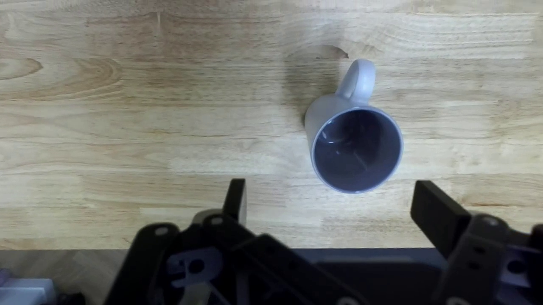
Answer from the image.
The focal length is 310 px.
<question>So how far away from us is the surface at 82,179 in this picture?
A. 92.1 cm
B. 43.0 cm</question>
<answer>B</answer>
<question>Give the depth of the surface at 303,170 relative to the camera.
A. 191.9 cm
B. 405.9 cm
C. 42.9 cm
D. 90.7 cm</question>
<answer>C</answer>
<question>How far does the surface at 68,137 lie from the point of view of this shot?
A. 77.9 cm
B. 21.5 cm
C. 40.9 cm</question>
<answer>C</answer>
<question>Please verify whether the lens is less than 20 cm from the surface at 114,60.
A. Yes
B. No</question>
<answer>B</answer>
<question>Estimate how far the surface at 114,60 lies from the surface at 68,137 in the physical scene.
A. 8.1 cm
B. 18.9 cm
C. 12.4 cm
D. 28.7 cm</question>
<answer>C</answer>
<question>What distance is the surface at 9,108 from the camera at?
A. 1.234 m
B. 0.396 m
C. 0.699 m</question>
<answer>B</answer>
